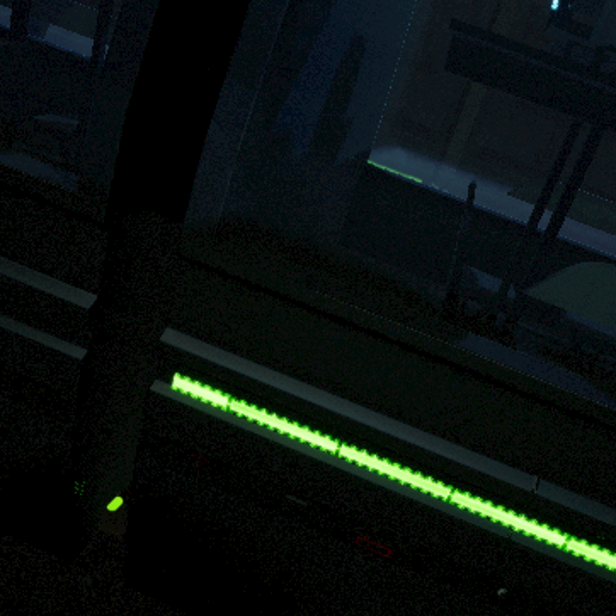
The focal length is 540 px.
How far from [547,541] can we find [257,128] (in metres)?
2.02

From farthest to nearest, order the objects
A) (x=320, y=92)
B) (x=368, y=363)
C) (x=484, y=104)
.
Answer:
(x=484, y=104) > (x=320, y=92) > (x=368, y=363)

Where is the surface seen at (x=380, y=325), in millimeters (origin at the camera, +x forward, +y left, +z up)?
(2062, -284, -61)

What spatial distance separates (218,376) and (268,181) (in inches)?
33.9

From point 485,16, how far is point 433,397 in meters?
7.34

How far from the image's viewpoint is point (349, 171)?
13.2 feet

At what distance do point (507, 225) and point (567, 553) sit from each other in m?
2.69

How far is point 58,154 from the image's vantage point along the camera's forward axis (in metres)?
4.83

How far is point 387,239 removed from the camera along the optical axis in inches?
182

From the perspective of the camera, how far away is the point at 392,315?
81.9 inches

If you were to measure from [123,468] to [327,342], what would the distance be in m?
1.99

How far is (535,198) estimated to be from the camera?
399 cm

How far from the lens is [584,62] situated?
3.48 meters

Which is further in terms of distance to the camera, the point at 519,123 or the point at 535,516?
the point at 519,123

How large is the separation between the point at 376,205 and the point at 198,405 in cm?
262

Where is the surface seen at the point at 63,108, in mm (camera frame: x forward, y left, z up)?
(5138, 2149, 1827)

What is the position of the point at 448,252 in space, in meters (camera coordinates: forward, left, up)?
(4.50, -1.21, 0.48)

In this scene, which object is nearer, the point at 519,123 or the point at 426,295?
the point at 426,295

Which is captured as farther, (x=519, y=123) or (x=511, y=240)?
(x=519, y=123)

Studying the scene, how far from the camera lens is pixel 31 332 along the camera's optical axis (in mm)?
2666

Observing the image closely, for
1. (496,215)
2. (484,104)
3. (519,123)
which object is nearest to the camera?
(496,215)

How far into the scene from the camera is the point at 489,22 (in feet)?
24.4

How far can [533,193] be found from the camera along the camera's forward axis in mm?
3976
